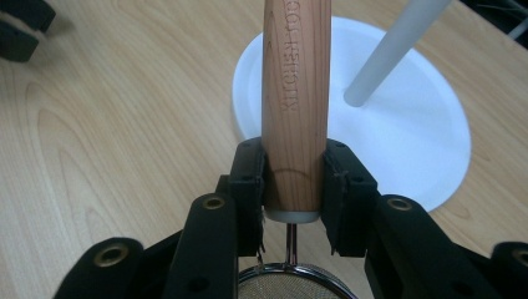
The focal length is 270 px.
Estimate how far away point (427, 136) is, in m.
0.226
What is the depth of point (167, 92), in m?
0.220
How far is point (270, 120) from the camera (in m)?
0.094
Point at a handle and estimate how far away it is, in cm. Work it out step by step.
Position in the image: (295, 66)
Opposite edges: (261, 110), (326, 111)
Apparent span = sqrt((326 - 261)^2 + (111 - 110)^2) = 65 px
Actual span ≈ 2.3 cm
Depth = focal length * actual span / apparent span = 270 * 2.3 / 65 = 9.6 cm
